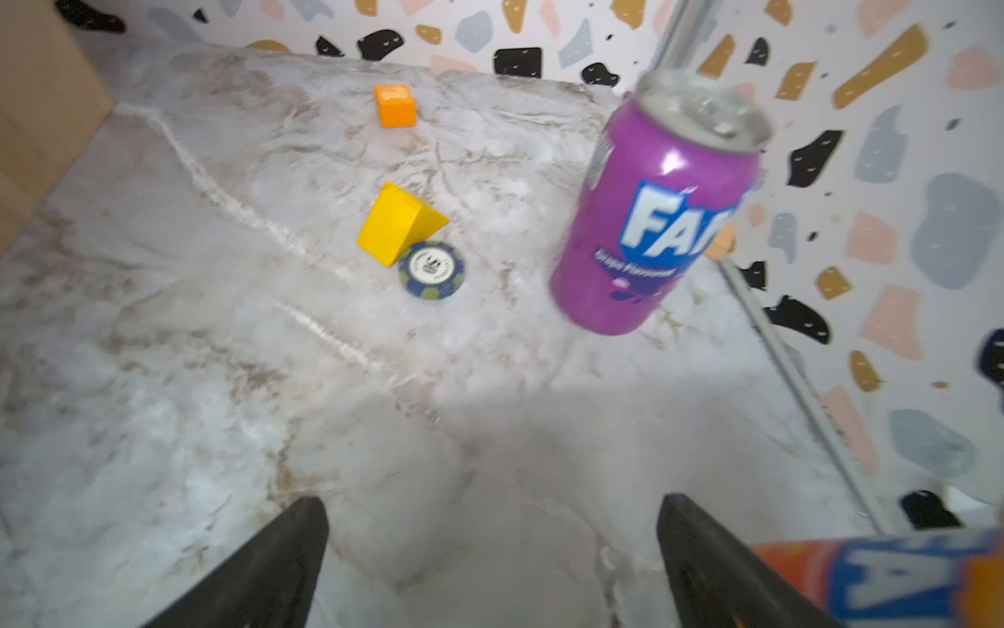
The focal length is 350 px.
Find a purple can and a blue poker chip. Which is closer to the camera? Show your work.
Purple can: at (671, 175), depth ≈ 12.8 cm
Blue poker chip: at (430, 265), depth ≈ 21.6 cm
Depths: 12.8 < 21.6
Answer: purple can
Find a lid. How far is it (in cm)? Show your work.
Location: (695, 108)
Edges: (637, 84), (770, 137)
Apparent size = √((770 - 637)² + (137 - 84)²) = 143 px
Actual size ≈ 5.2 cm
Distance from the camera = focal length · actual size / apparent size = 350 · 5.2 / 143 = 12.7 cm
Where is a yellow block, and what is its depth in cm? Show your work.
Location: (402, 223)
Edges: (375, 258), (419, 199)
Apparent size = √((419 - 375)² + (258 - 199)²) = 74 px
Actual size ≈ 4.3 cm
Distance from the camera = focal length · actual size / apparent size = 350 · 4.3 / 74 = 20.3 cm
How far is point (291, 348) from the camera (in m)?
0.180
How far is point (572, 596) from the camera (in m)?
0.144
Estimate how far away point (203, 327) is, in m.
0.179
